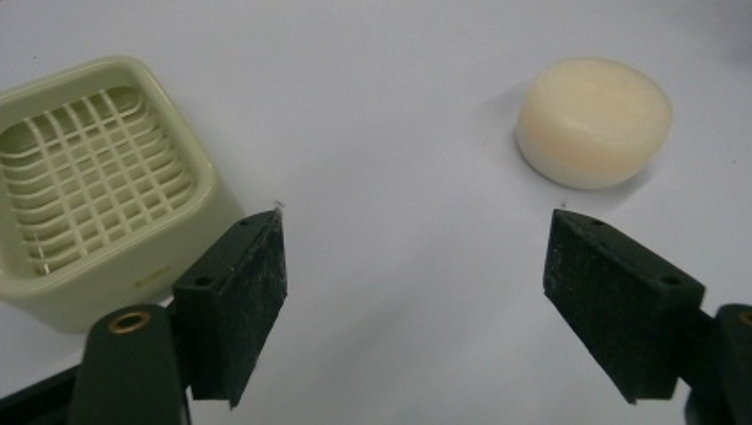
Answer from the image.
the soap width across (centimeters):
6.1
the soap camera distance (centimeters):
16.9
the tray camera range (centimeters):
17.1
